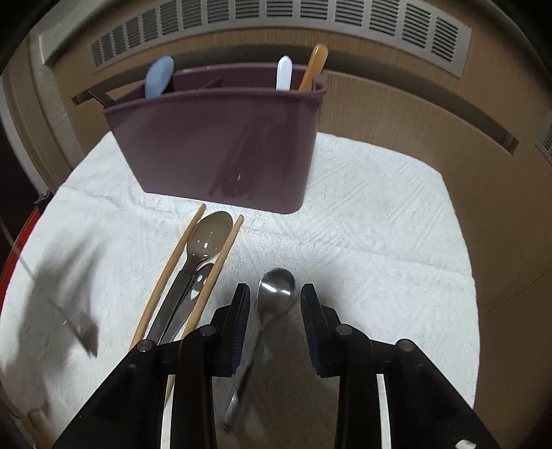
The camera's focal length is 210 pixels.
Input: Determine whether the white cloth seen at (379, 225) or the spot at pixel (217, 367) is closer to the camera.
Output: the spot at pixel (217, 367)
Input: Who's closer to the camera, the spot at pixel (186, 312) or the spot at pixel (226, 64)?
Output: the spot at pixel (186, 312)
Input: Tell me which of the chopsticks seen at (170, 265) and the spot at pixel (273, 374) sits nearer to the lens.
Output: the spot at pixel (273, 374)
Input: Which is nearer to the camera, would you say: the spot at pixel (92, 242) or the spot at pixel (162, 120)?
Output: the spot at pixel (162, 120)
